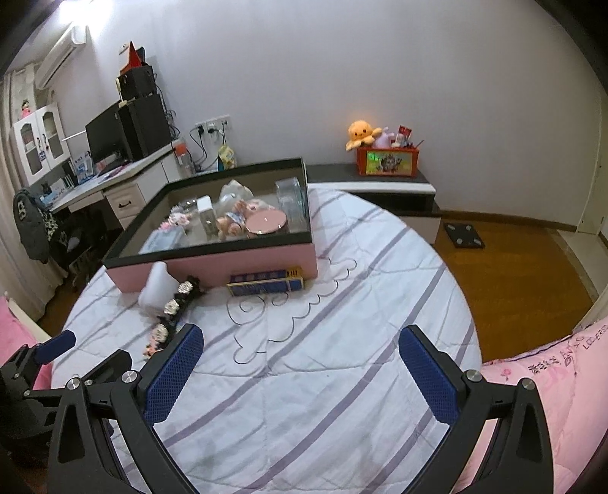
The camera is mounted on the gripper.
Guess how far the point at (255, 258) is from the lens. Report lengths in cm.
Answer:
Around 23.0 centimetres.
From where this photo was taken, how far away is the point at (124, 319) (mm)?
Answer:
Around 231 millimetres.
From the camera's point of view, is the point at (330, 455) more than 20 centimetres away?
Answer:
Nope.
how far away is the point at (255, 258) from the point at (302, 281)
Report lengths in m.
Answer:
Around 0.052 metres.
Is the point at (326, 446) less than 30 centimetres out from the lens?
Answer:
Yep.
